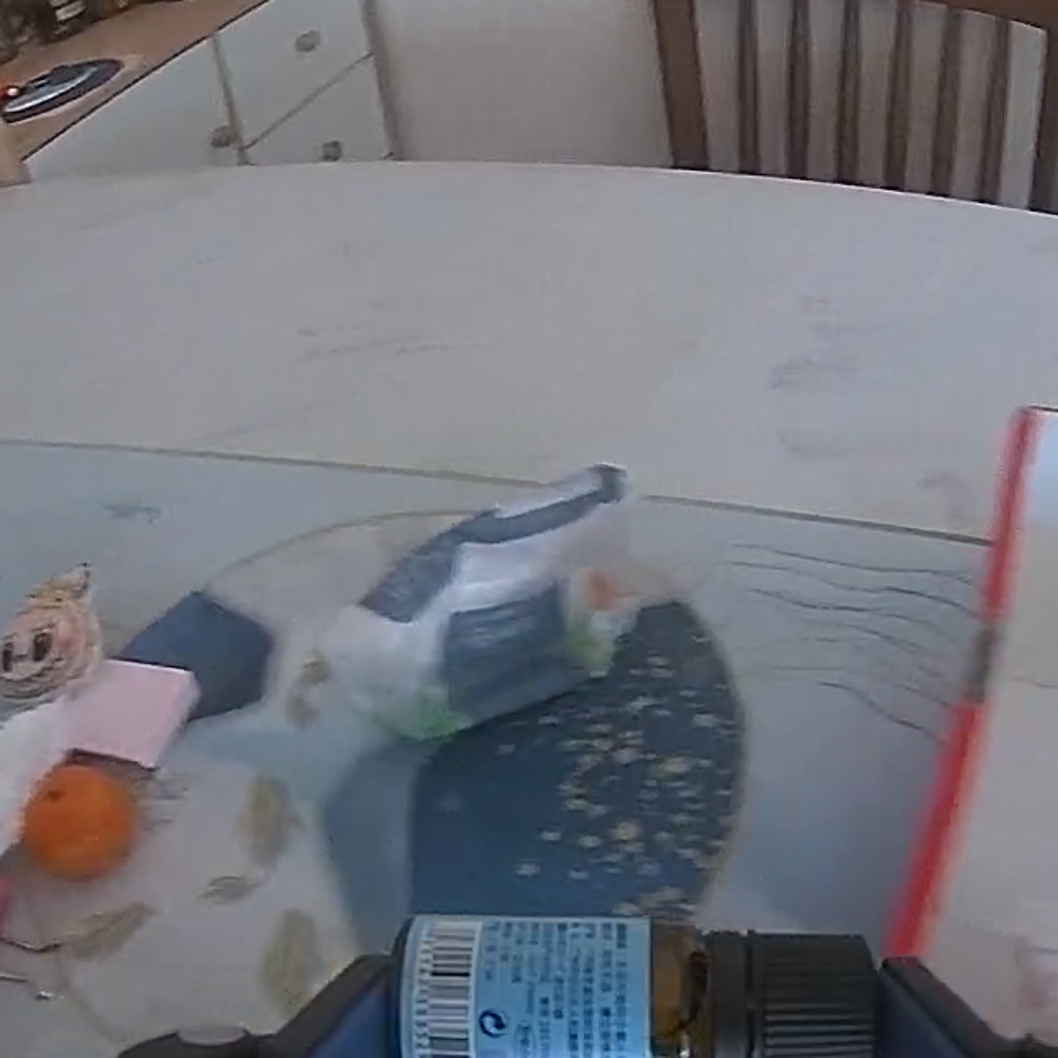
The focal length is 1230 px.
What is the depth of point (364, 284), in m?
0.622
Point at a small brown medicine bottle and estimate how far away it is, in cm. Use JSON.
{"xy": [509, 1009], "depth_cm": 12.7}
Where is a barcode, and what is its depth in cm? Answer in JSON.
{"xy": [445, 957], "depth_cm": 13.0}
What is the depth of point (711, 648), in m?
0.419
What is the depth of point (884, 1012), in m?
0.127
